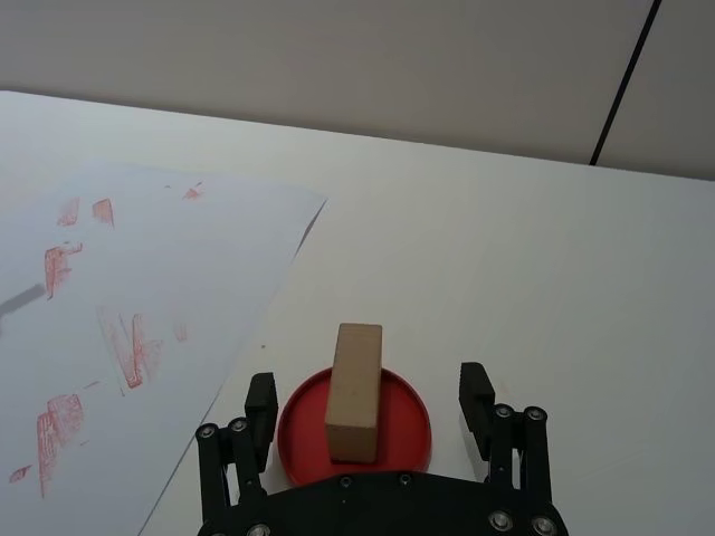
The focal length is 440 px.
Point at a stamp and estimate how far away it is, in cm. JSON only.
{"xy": [354, 375], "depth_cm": 16.4}
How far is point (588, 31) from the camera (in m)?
0.276
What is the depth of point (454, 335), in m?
0.231
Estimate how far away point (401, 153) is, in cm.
34.2
